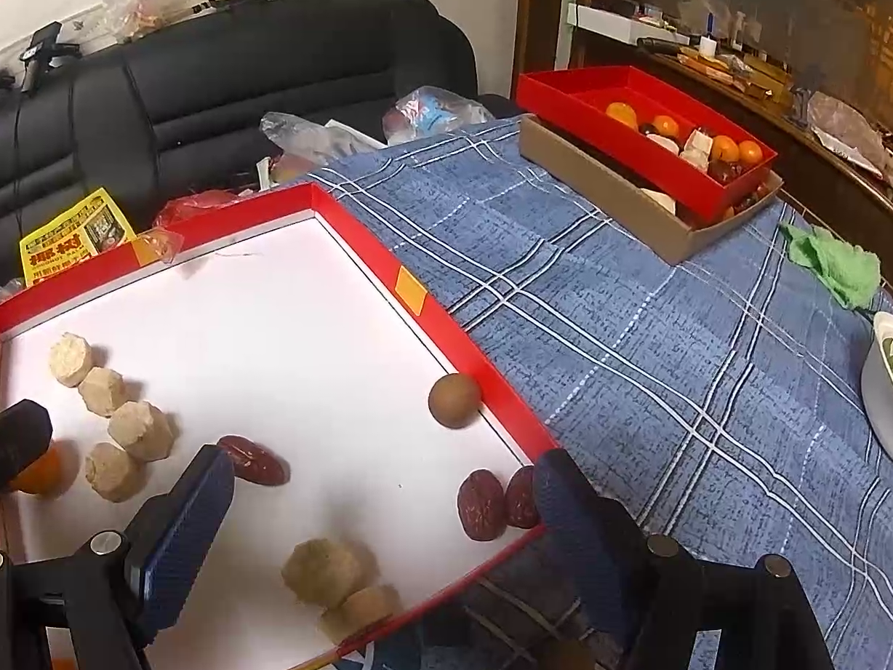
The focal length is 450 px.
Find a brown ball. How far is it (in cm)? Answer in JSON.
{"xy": [454, 400], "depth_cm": 19.6}
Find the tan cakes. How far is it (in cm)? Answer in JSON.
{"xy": [332, 571], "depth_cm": 13.7}
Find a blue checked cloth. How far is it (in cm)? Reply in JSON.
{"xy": [680, 340], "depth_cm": 23.9}
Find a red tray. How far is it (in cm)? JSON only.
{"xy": [425, 333], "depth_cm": 23.6}
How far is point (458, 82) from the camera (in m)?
1.096
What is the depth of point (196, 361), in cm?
22.6
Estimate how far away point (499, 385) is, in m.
0.193
